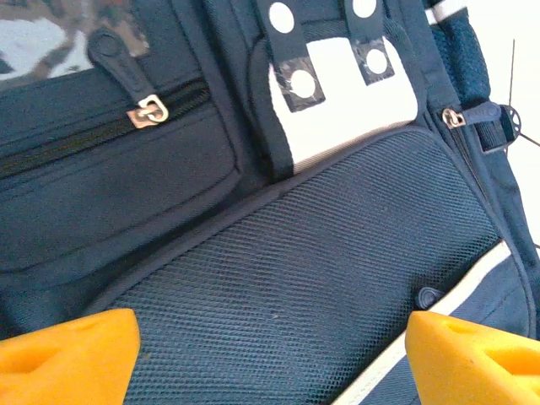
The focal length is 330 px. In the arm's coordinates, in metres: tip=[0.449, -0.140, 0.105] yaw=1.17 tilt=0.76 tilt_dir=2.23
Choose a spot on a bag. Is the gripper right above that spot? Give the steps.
Bag: at (295, 278)
Spot straight below the gripper: (227, 309)
Gap right in the picture ≈ 0.031 m
Gap up in the picture ≈ 0.011 m
Picture right, in the arm's axes = (cos(yaw), sin(yaw)) = (cos(1.17), sin(1.17)) = (0.390, 0.921)
Picture up, in the arm's axes = (-sin(yaw), cos(yaw)) = (-0.921, 0.390)
Move = gap right * picture right + gap up * picture up = 0.031 * (0.390, 0.921) + 0.011 * (-0.921, 0.390) = (0.002, 0.033) m
New position = tip + move = (0.449, -0.140) + (0.002, 0.033) = (0.451, -0.107) m
Distance to move = sqrt(0.002^2 + 0.033^2) = 0.033 m
Lined up (within 0.02 m)? 0.033 >= 0.02, so no
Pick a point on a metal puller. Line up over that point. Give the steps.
Metal puller: at (148, 109)
Spot straight below the gripper: (227, 309)
Gap right in the picture ≈ -0.034 m
Gap up in the picture ≈ 0.078 m
Picture right, in the arm's axes = (cos(yaw), sin(yaw)) = (cos(1.17), sin(1.17)) = (0.390, 0.921)
Picture up, in the arm's axes = (-sin(yaw), cos(yaw)) = (-0.921, 0.390)
Move = gap right * picture right + gap up * picture up = -0.034 * (0.390, 0.921) + 0.078 * (-0.921, 0.390) = (-0.085, -0.001) m
New position = tip + move = (0.449, -0.140) + (-0.085, -0.001) = (0.364, -0.141) m
Distance to move = sqrt((-0.085)^2 + (-0.001)^2) = 0.085 m
Lined up before the move (within 0.02 m)? 0.085 >= 0.02, so no
